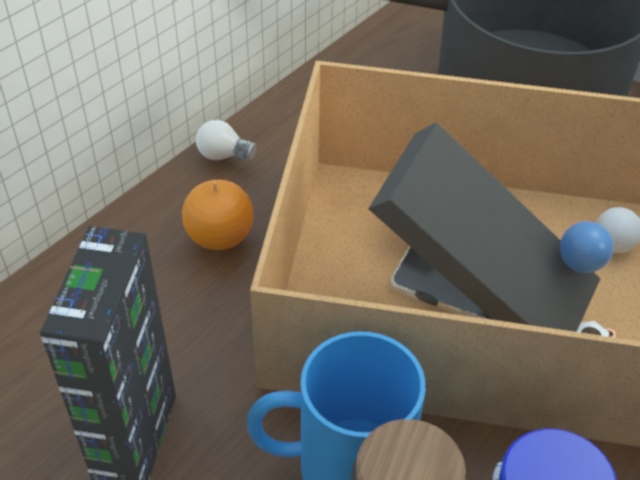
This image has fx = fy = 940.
Depth to the spot at [10, 471], please.
Answer: 67.7 cm
Depth to the box @ [112, 354], please.
Answer: 54.8 cm
Depth to the ball @ [586, 247], please.
Answer: 70.1 cm
Depth to the spot at [444, 346], please.
Answer: 64.8 cm
